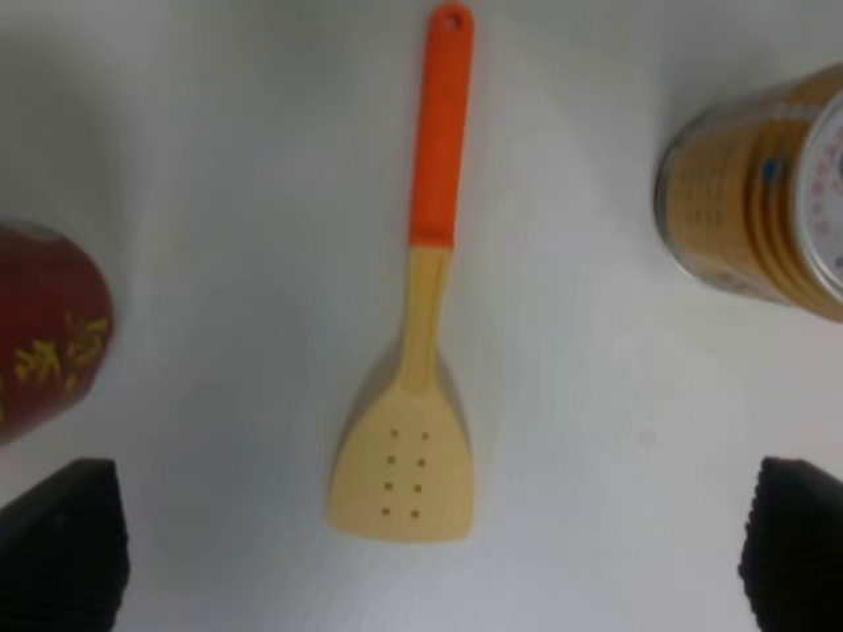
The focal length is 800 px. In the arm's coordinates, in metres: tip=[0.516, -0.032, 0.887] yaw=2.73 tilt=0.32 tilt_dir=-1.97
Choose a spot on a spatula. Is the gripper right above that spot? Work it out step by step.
Spatula: pixel (424, 331)
Spot straight below the gripper: (419, 383)
Error right in the image ≈ 0.000 m
Error up in the image ≈ 0.017 m
Image right, in the arm's axes = (cos(yaw), sin(yaw)) = (cos(2.73), sin(2.73)) = (-0.916, 0.400)
Image up, in the arm's axes = (-sin(yaw), cos(yaw)) = (-0.400, -0.916)
Move = error right * image right + error up * image up = 0.000 * (-0.916, 0.400) + 0.017 * (-0.400, -0.916) = (-0.007, -0.016) m
Target = tip + move = (0.516, -0.032) + (-0.007, -0.016) = (0.509, -0.048) m
Distance to move = sqrt((-0.007)^2 + (-0.016)^2) = 0.017 m
Lined up (within 0.02 m)? 0.017 < 0.02, so yes
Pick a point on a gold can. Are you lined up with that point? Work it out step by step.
Gold can: pixel (769, 198)
Spot straight below the gripper: (419, 383)
Error right in the image ≈ 0.074 m
Error up in the image ≈ 0.053 m
Image right, in the arm's axes = (cos(yaw), sin(yaw)) = (cos(2.73), sin(2.73)) = (-0.916, 0.400)
Image up, in the arm's axes = (-sin(yaw), cos(yaw)) = (-0.400, -0.916)
Move = error right * image right + error up * image up = 0.074 * (-0.916, 0.400) + 0.053 * (-0.400, -0.916) = (-0.089, -0.019) m
Target = tip + move = (0.516, -0.032) + (-0.089, -0.019) = (0.427, -0.051) m
Distance to move = sqrt((-0.089)^2 + (-0.019)^2) = 0.091 m
Lined up (within 0.02 m)? 0.091 >= 0.02, so no
